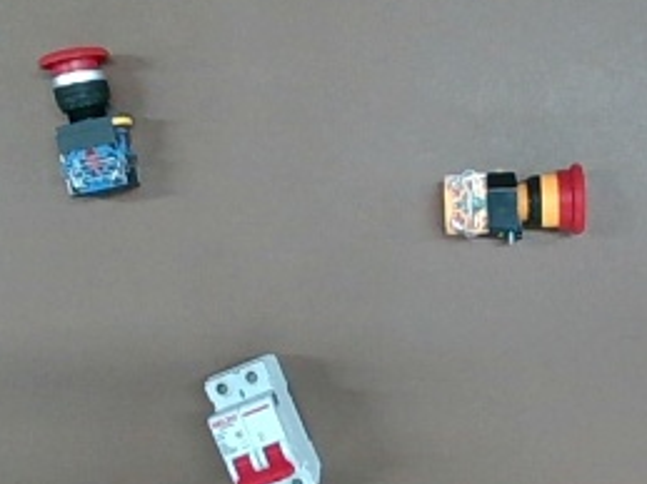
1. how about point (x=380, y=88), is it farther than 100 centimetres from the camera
nope
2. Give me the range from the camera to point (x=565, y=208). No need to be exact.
51 centimetres
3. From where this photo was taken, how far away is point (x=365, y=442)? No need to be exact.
56 centimetres
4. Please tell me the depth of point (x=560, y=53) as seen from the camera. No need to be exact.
54 centimetres
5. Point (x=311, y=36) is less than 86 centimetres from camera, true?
yep
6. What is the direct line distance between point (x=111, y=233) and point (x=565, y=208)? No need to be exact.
26 centimetres
